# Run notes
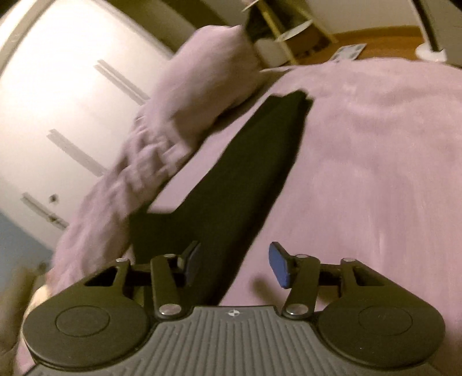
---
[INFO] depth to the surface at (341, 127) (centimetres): 22.2
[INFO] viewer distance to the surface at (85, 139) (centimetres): 161.7
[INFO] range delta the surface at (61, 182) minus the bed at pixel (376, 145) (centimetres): 148.3
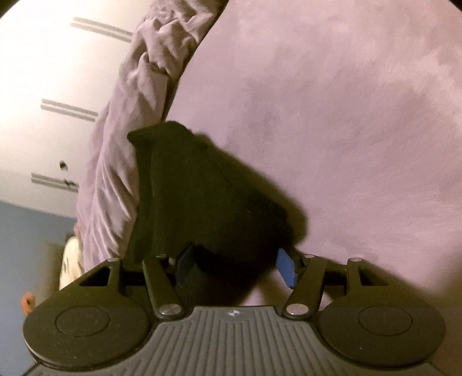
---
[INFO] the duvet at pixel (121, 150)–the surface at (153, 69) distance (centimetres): 20.0
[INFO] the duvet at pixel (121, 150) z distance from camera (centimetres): 44.0
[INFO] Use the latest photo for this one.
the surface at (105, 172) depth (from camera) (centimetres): 46.1
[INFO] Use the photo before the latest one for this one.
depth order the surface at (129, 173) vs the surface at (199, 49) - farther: surface at (129, 173)
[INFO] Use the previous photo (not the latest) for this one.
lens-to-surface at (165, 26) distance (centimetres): 213.2
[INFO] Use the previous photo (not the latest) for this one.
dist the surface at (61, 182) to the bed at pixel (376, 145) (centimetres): 239.6
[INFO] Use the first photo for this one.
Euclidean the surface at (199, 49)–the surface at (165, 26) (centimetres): 274.4
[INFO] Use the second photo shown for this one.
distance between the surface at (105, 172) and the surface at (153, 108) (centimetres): 19.3
